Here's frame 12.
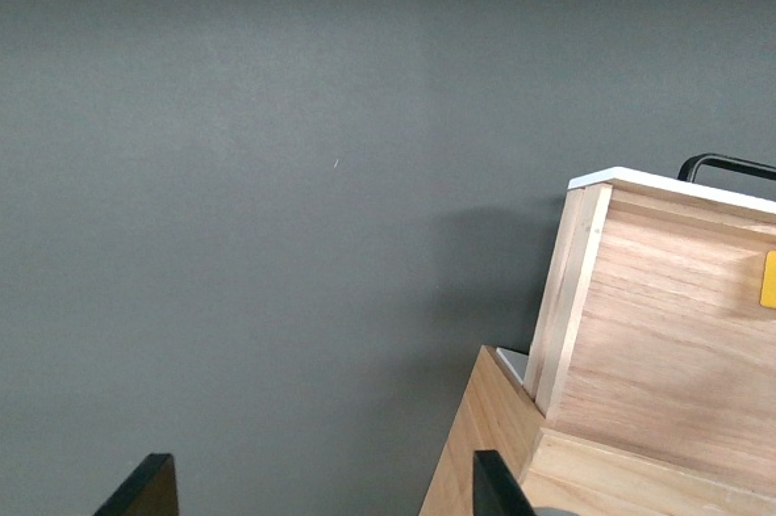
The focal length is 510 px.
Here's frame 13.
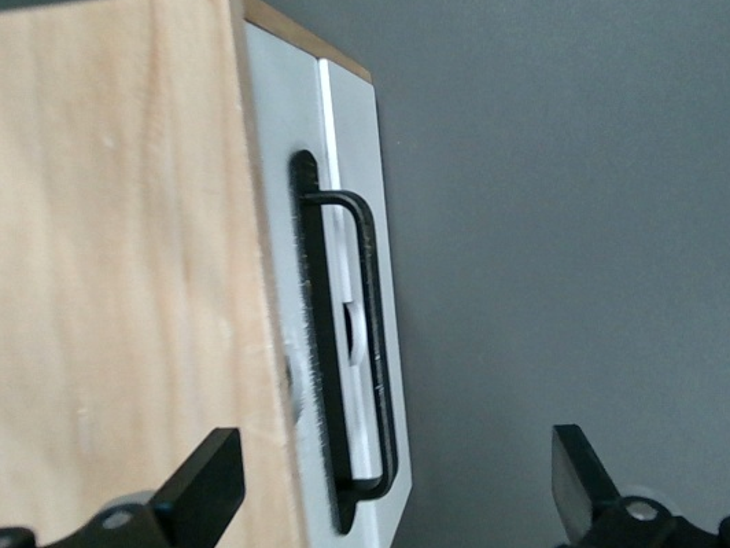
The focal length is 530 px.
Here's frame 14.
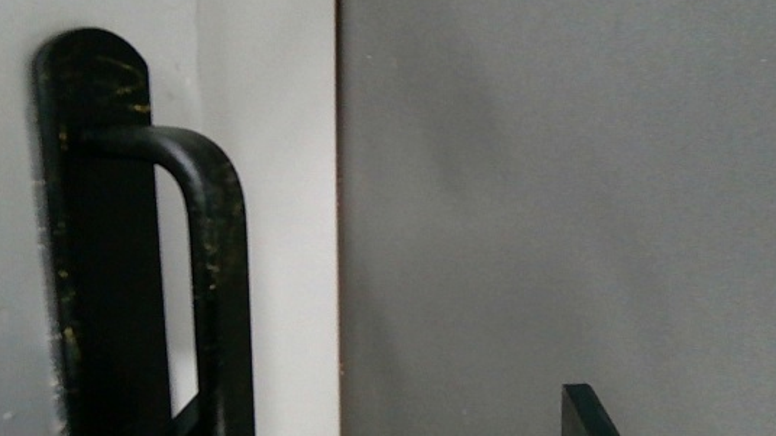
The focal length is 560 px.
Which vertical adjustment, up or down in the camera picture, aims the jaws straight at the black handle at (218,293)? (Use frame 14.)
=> In the wrist camera image, pointing straight at the black handle at (218,293) requires the gripper to move up.
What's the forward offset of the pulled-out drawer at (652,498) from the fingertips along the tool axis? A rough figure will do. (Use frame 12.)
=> Only counting the approach direction, the pulled-out drawer at (652,498) is forward of the fingertip plane by 20 centimetres.
